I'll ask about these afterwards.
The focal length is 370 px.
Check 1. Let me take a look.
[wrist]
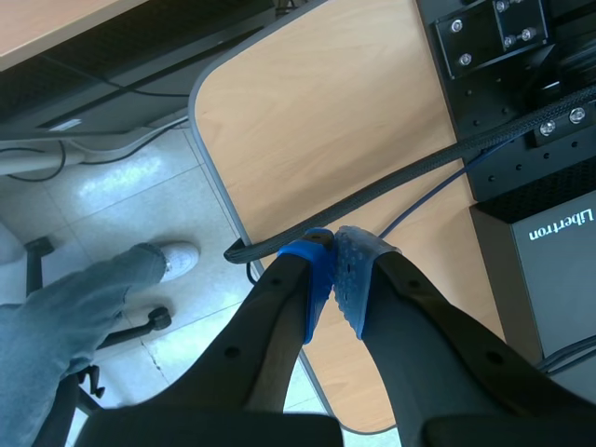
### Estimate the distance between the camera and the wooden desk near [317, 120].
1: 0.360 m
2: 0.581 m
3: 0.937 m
1

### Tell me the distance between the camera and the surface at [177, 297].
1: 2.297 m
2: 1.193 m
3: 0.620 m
2

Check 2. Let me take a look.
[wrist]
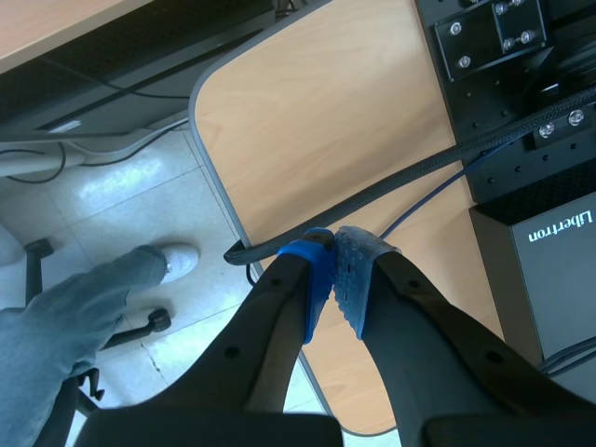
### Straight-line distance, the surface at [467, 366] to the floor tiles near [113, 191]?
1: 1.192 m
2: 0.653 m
1

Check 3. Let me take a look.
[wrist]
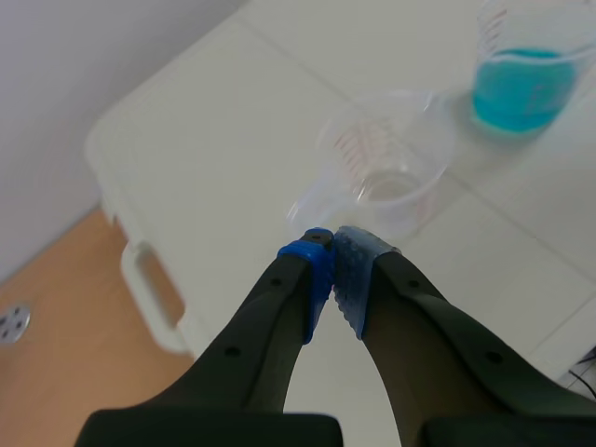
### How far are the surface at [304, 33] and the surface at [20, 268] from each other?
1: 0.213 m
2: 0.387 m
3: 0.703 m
3

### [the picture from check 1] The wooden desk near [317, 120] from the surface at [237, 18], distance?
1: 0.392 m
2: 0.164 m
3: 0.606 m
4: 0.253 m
4

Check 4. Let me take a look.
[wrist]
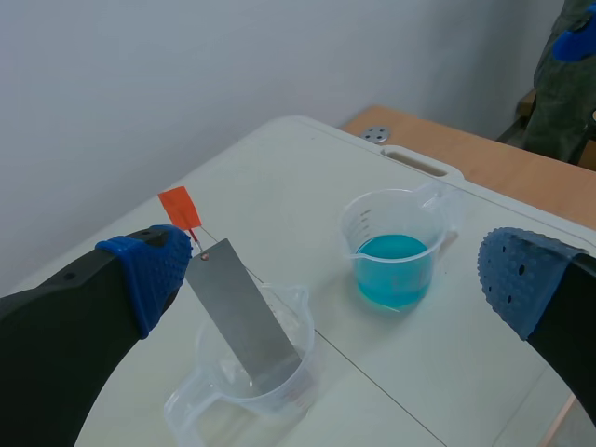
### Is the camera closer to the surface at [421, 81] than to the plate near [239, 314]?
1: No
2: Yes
1

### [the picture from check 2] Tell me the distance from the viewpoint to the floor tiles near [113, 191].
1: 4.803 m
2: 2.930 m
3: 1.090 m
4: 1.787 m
3

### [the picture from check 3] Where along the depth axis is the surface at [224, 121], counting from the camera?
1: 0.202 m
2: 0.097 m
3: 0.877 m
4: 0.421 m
4

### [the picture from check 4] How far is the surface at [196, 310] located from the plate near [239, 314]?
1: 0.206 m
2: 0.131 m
2

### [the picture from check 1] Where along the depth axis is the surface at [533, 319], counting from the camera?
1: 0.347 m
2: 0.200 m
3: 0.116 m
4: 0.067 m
1

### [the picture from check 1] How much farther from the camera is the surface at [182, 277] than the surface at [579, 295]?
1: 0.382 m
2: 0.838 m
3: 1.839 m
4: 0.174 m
2

